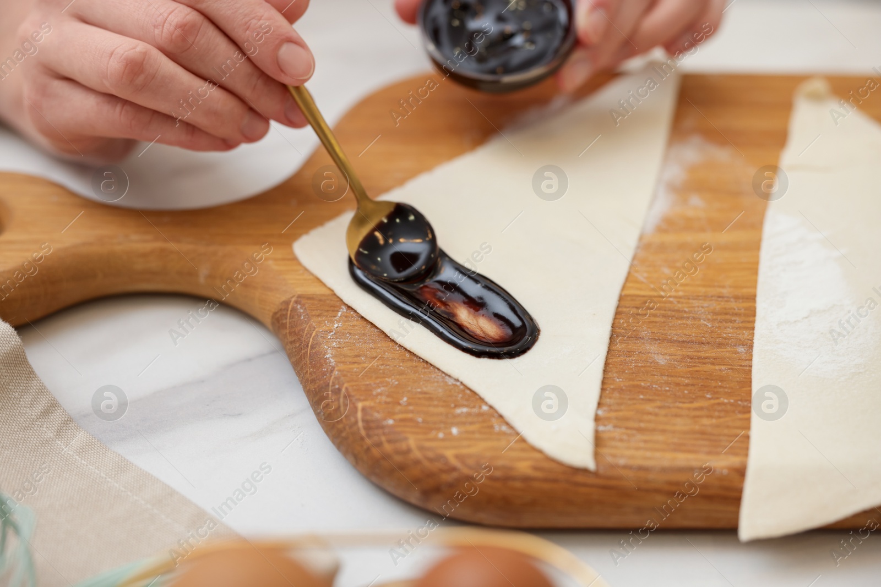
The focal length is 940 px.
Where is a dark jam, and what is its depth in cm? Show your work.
Pixel: (439, 289)
Endpoints: (365, 236), (527, 350)
Apparent span = sqrt((527 - 365)^2 + (350 - 236)^2) = 198 px
Real span: about 6.2 cm
Depth = focal length * real span / apparent span = 940 * 6.2 / 198 = 29.4 cm
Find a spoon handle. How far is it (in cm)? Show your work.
Pixel: (328, 140)
Endpoints: (294, 85), (368, 204)
Apparent span = sqrt((368 - 294)^2 + (204 - 85)^2) = 140 px
Real span: about 4.5 cm
Depth = focal length * real span / apparent span = 940 * 4.5 / 140 = 30.2 cm
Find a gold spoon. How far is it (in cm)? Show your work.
Pixel: (374, 219)
Endpoints: (291, 85), (416, 277)
Apparent span = sqrt((416 - 291)^2 + (277 - 85)^2) = 229 px
Real span: about 7.5 cm
Depth = focal length * real span / apparent span = 940 * 7.5 / 229 = 30.8 cm
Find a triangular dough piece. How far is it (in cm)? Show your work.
Pixel: (537, 251)
Endpoints: (471, 384), (647, 67)
Apparent span = sqrt((647 - 471)^2 + (384 - 67)^2) = 363 px
Real span: about 12.5 cm
Depth = focal length * real span / apparent span = 940 * 12.5 / 363 = 32.4 cm
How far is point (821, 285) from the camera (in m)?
0.31
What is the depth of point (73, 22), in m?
0.30
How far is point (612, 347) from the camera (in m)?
0.29
